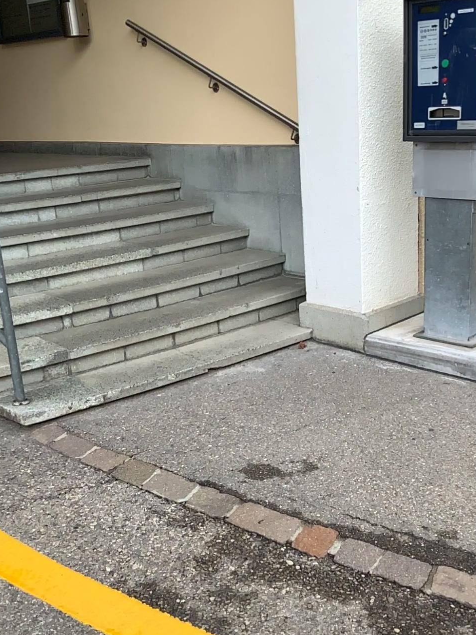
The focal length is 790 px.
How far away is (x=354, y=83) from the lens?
3.92 m

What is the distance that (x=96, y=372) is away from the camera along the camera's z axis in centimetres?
395

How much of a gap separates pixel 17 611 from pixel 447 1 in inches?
118

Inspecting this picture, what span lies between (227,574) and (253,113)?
130 inches

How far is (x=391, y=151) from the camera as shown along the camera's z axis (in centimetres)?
429

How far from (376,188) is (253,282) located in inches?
40.4

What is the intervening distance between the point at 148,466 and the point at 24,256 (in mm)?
1983

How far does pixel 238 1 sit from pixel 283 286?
5.86 ft

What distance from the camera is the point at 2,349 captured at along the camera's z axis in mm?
3964

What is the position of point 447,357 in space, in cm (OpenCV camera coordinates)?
(105, 20, 393)

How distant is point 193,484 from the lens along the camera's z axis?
3034 mm

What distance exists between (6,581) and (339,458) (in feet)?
4.32

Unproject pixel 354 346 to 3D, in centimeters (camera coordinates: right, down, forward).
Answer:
(62, 15, 424)

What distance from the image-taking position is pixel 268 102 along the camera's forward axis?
4920 millimetres

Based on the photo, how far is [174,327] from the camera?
14.4 feet

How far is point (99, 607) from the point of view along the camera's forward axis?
7.75ft

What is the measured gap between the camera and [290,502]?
285 cm

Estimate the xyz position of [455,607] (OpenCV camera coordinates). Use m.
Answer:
(0.63, 0.84, 2.25)

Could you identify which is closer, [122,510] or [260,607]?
[260,607]
